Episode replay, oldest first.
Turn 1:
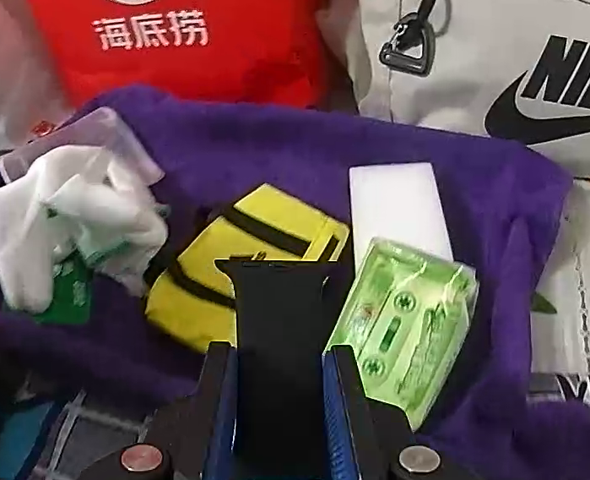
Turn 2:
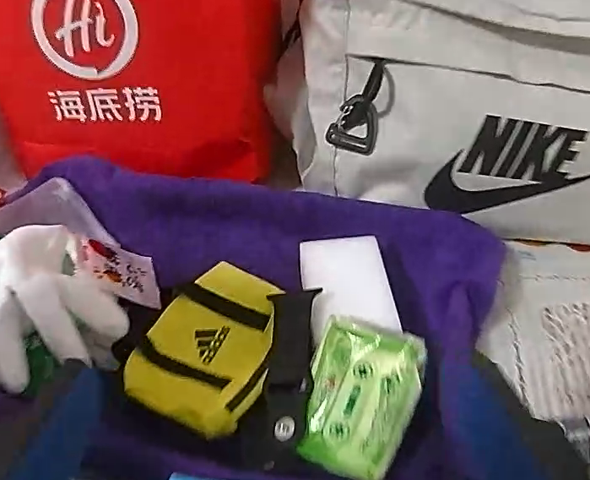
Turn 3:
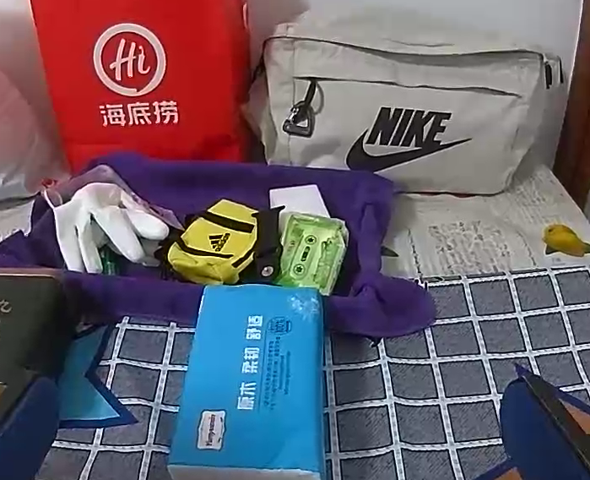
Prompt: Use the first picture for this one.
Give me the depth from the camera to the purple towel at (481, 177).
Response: 0.298 meters.

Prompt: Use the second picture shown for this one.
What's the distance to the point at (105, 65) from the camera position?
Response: 0.335 meters.

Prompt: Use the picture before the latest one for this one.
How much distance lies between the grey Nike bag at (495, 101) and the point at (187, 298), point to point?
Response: 0.235 meters.

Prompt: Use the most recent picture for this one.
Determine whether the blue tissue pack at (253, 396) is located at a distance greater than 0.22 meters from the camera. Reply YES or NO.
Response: YES.

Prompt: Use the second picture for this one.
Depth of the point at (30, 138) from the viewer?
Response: 0.394 meters.

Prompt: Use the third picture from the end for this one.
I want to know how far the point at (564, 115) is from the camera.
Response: 0.287 meters.

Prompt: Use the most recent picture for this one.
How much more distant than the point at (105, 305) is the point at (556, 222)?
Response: 0.125 meters.

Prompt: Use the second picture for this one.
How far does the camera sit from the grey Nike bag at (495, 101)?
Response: 0.320 meters.

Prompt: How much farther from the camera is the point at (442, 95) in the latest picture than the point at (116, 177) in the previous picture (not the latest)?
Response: 0.161 meters.

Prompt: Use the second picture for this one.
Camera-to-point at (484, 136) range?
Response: 0.326 meters.

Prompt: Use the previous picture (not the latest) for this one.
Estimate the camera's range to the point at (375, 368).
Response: 0.253 meters.

